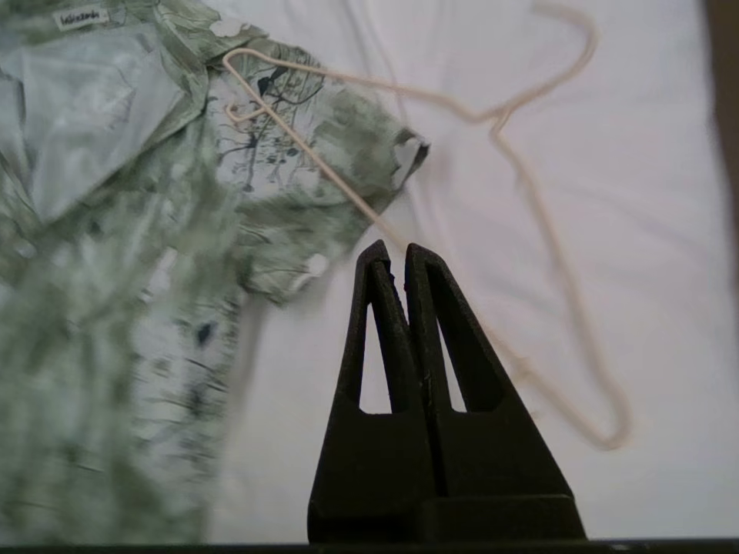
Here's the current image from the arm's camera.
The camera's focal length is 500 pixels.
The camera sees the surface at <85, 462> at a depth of 34.5cm.
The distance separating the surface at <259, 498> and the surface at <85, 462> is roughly 13.2cm.
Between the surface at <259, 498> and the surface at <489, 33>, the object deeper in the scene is the surface at <489, 33>.
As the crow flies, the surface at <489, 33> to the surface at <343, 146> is 14.3cm.
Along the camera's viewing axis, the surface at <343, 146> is 37.1cm out.
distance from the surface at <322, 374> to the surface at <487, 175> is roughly 17.8cm
